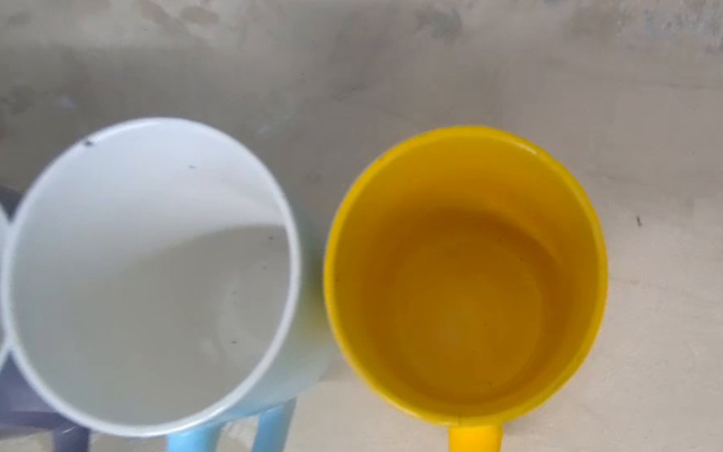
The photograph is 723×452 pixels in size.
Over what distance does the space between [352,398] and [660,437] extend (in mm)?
139

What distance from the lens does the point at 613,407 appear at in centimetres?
22.2

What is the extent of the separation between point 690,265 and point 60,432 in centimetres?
27.7

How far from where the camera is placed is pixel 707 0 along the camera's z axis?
26.2 centimetres

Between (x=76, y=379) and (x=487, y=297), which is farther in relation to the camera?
(x=487, y=297)

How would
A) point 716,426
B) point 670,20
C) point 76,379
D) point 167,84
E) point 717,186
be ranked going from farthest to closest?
point 167,84, point 670,20, point 717,186, point 716,426, point 76,379

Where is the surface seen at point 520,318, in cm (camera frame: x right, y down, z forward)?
(7.2, 3.9, 23.9)

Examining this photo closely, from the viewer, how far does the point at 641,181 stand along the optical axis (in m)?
0.246

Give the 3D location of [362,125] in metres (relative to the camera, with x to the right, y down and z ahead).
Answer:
(0.004, -0.043, 0.281)

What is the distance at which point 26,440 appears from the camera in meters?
0.275

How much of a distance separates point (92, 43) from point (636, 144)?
26.9 cm

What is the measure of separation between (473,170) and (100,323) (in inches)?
5.05

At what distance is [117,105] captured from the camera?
0.309 meters

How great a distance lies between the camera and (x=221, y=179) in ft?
0.649

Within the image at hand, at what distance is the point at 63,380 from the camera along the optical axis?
0.169m

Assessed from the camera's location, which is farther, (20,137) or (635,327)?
(20,137)

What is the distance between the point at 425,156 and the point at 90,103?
205 millimetres

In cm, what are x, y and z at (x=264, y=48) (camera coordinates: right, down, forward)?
(-4.2, -7.8, 30.1)

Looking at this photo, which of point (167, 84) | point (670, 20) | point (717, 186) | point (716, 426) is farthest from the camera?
point (167, 84)

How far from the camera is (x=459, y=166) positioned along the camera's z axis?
18.4 cm

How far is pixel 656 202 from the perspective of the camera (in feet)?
0.792

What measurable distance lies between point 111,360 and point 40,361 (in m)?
0.023

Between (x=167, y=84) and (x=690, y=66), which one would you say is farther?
(x=167, y=84)
